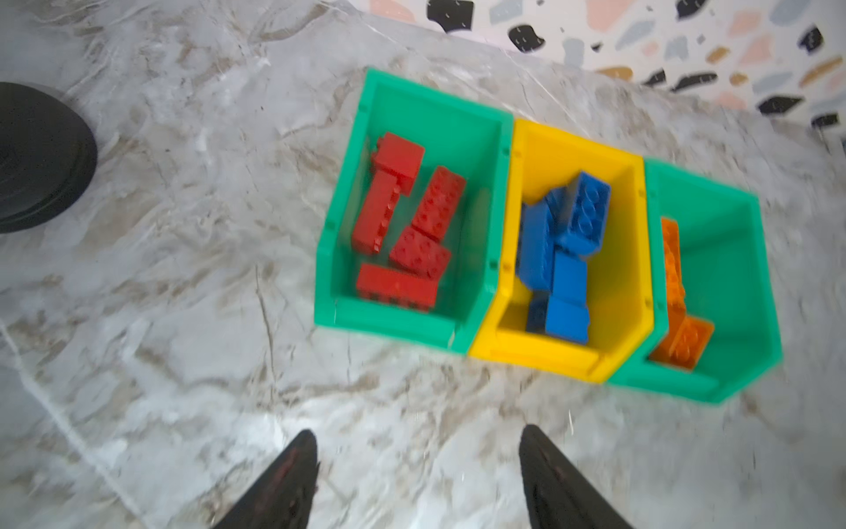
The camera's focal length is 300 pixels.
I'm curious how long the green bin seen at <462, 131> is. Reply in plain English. 18.1 cm.
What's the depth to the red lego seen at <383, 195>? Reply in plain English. The red lego seen at <383, 195> sits about 25.2 cm away.
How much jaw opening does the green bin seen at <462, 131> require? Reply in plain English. Probably around 11.9 cm.
